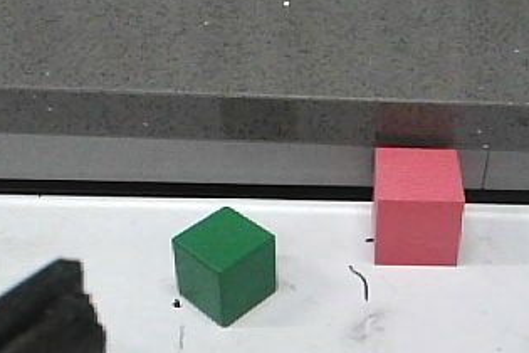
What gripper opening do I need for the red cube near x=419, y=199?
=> Just about 0.059 meters.
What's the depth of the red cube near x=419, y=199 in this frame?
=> About 0.547 meters from the camera.
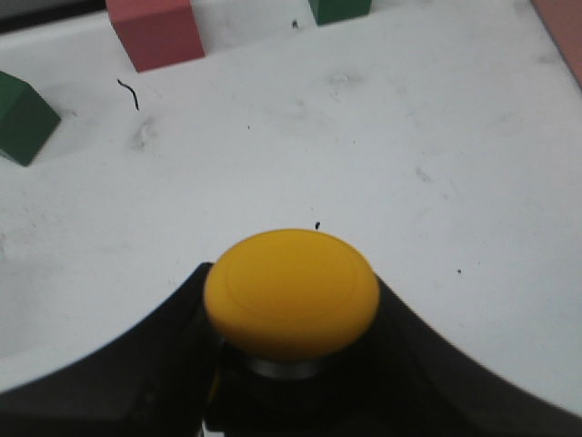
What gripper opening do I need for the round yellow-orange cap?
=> Just about 0.038 meters.
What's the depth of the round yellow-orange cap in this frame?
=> About 0.094 meters from the camera.
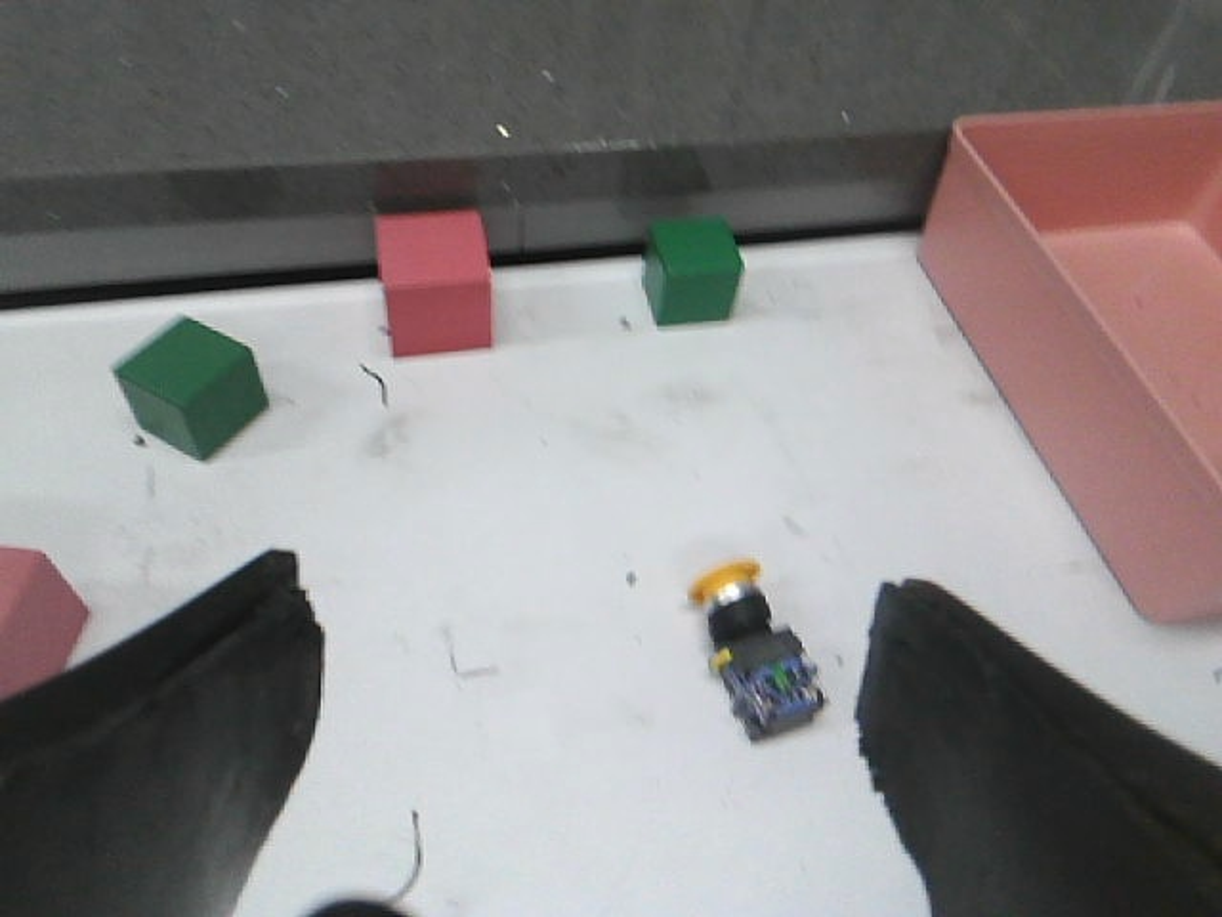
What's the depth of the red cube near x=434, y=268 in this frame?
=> About 0.510 meters from the camera.
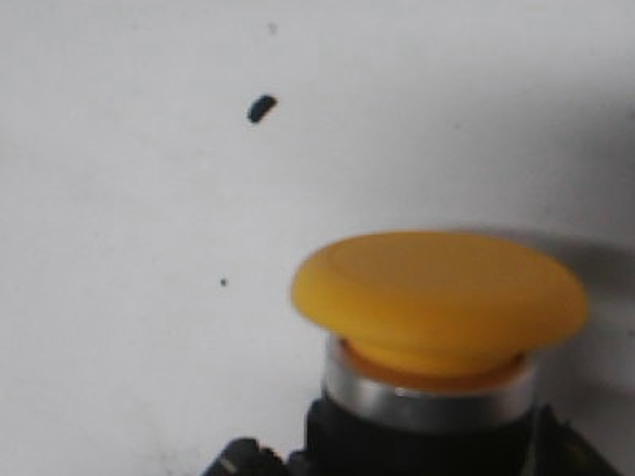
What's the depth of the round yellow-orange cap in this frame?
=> About 0.093 meters from the camera.
